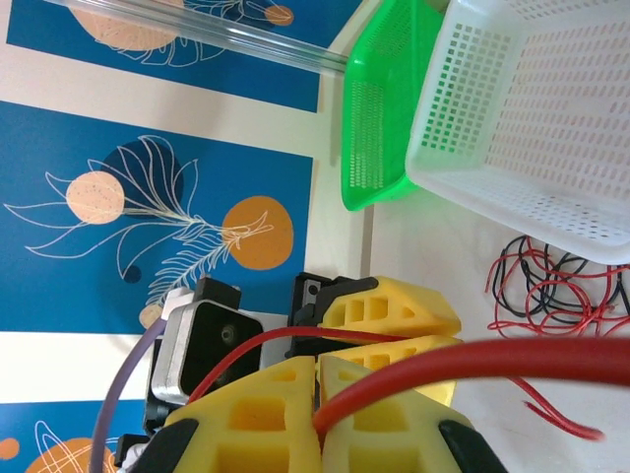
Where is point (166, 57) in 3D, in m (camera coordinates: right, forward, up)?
(-0.305, 0.800, 0.372)

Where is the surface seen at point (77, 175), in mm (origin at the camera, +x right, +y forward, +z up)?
(-450, 733, 116)

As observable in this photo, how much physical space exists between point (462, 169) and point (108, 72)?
69.3 cm

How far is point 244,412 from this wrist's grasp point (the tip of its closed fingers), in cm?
2.6

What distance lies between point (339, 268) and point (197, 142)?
418 mm

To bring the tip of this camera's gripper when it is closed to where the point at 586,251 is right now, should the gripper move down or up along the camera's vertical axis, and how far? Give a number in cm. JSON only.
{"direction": "up", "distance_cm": 2.2}

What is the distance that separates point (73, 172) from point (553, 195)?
2.595 ft

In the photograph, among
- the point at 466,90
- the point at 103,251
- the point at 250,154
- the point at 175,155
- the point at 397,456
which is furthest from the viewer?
the point at 250,154

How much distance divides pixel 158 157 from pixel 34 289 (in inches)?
13.12

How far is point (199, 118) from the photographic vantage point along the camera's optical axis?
2.678 ft

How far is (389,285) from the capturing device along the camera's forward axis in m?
0.169

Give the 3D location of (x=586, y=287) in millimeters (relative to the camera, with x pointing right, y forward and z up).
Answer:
(285, 400, -53)

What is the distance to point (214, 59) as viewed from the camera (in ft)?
2.731

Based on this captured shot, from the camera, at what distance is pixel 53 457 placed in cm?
69.1

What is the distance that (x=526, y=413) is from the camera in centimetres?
45.1

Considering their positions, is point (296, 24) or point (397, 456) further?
point (296, 24)

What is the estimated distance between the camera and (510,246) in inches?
19.56

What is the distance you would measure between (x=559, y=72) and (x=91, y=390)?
0.894m

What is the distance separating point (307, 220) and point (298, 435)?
2.712 feet

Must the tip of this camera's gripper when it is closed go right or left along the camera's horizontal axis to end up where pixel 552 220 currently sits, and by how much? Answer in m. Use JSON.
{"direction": "right", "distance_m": 0.222}

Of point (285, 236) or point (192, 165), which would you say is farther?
point (285, 236)

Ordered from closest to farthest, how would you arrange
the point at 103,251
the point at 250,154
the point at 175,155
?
1. the point at 103,251
2. the point at 175,155
3. the point at 250,154

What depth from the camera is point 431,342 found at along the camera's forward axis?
0.477 feet

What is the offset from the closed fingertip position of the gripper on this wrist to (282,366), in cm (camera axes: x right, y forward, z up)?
(-0.8, -1.0, 0.6)

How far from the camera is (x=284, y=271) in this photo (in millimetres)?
857

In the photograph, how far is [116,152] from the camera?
759 mm

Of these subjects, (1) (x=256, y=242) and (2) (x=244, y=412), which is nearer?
(2) (x=244, y=412)
